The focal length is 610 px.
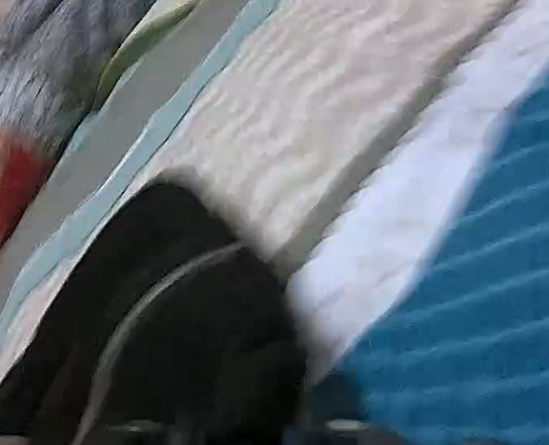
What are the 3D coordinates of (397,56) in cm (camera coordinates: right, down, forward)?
(4.9, -6.6, 23.3)

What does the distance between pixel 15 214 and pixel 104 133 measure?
0.648ft

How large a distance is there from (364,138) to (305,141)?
3.7 cm

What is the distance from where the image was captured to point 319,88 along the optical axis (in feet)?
0.883

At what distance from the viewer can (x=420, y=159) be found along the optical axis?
18.4 cm

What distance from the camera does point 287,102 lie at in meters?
0.286

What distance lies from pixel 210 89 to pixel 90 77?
405 millimetres

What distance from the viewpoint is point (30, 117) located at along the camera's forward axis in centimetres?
72.9

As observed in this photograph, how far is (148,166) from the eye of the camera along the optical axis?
15.82 inches

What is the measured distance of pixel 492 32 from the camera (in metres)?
0.192

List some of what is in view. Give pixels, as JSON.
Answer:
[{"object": "pants", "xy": [172, 305]}]

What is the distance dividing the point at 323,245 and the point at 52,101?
0.640 m

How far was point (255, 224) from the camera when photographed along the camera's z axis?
9.23 inches

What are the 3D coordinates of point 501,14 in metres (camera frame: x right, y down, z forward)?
(0.079, -0.073, 0.194)

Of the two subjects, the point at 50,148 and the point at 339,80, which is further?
the point at 50,148

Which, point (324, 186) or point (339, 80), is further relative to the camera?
point (339, 80)

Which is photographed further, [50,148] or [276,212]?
[50,148]

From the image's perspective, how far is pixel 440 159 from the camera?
0.177 meters
